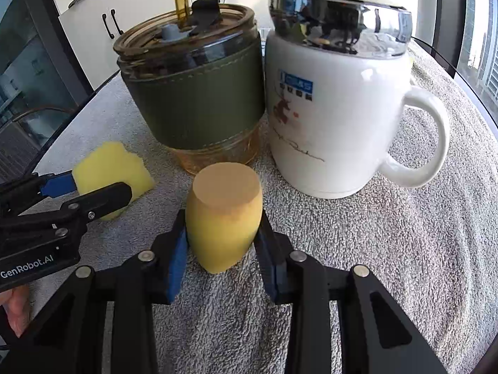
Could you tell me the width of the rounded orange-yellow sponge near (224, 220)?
About 0.036 m across.
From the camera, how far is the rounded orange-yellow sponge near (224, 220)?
Estimated at 0.090 m.
